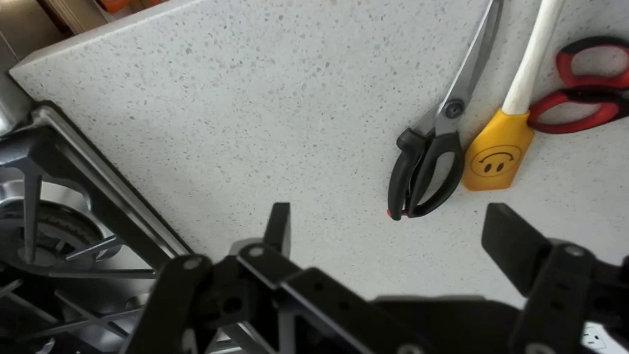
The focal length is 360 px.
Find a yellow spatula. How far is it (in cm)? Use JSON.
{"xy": [497, 150], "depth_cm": 35.4}
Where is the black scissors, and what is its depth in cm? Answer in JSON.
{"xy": [426, 140], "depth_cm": 34.5}
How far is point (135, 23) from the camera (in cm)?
27.1
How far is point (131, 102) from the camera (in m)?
0.312
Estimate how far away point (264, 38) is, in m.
0.281
